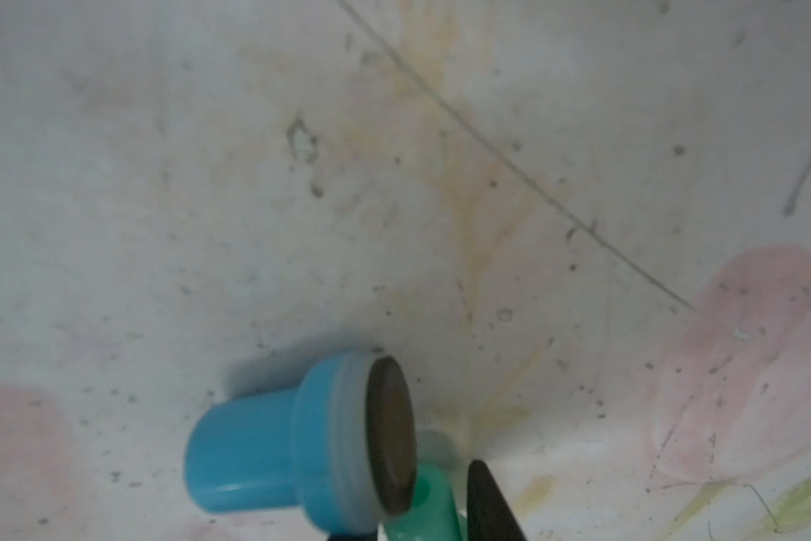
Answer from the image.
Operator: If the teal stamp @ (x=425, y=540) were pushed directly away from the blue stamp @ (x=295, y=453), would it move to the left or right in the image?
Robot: Right
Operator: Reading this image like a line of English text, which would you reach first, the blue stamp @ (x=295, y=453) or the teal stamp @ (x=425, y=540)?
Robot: The blue stamp
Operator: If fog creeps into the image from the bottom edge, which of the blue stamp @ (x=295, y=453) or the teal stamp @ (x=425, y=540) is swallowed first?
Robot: The teal stamp
